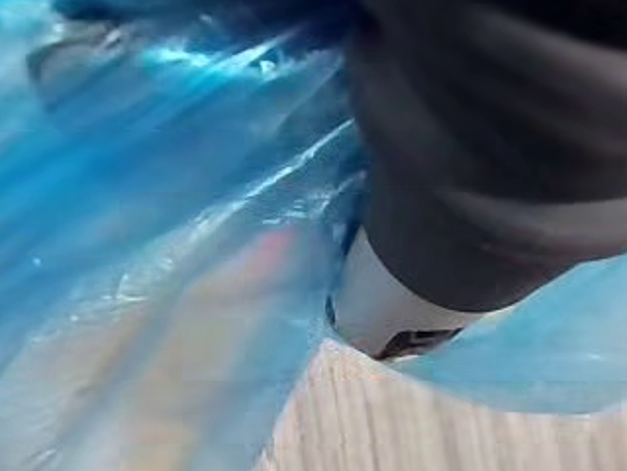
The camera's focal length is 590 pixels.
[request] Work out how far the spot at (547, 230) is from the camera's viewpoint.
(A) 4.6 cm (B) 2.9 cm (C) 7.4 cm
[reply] (C) 7.4 cm
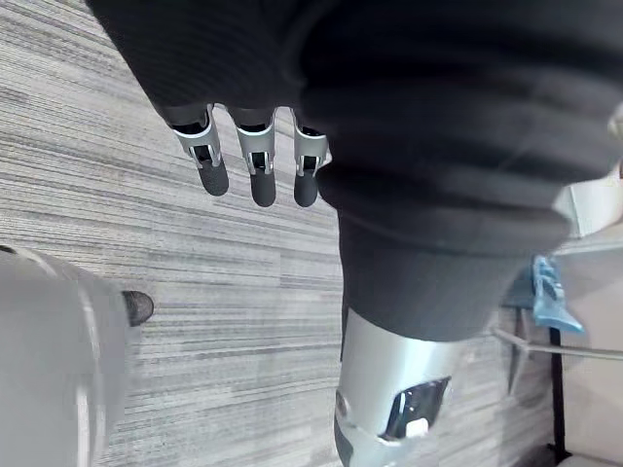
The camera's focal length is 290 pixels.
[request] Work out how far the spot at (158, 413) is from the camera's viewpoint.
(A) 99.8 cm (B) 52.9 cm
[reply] (B) 52.9 cm
